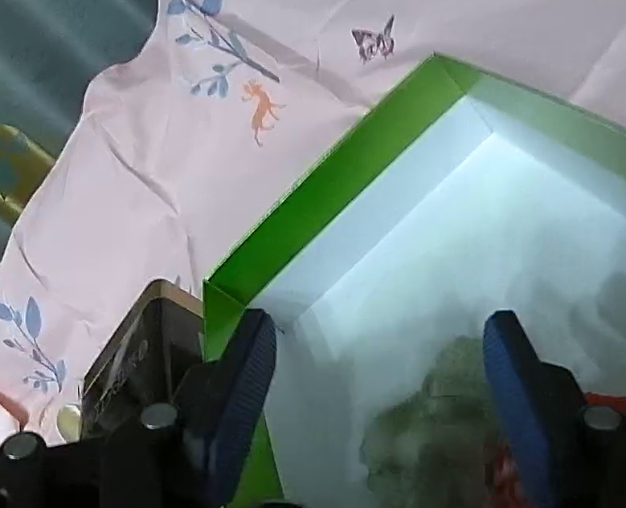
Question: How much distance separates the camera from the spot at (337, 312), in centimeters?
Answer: about 31.0cm

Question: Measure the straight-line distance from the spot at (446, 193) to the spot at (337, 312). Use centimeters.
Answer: about 10.0cm

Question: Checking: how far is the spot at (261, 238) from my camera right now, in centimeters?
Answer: about 29.8cm

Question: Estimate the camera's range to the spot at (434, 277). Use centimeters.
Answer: about 26.7cm

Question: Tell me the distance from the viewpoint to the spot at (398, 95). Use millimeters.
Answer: about 271mm

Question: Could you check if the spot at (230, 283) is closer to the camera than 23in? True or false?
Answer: true

